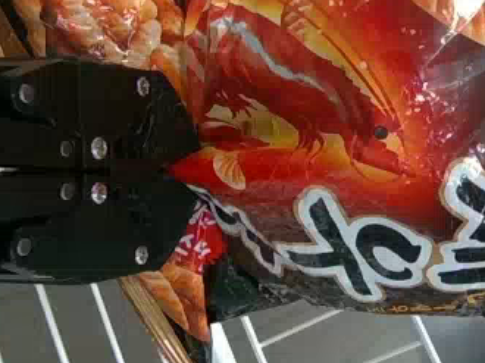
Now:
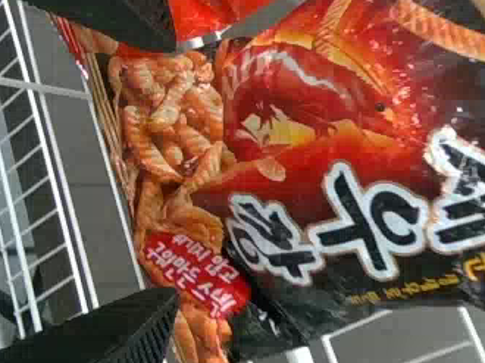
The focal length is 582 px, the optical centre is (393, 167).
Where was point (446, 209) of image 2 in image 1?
moved
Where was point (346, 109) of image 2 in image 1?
moved
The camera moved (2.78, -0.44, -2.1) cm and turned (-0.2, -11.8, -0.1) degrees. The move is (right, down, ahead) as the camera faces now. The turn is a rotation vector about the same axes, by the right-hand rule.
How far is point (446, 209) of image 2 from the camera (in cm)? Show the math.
Same point in image 1: it moved, so can't triangulate
Depth by eye ≈ 20.1 cm
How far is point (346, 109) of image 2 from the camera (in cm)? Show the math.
Same point in image 1: it moved, so can't triangulate
Depth by eye ≈ 21.0 cm
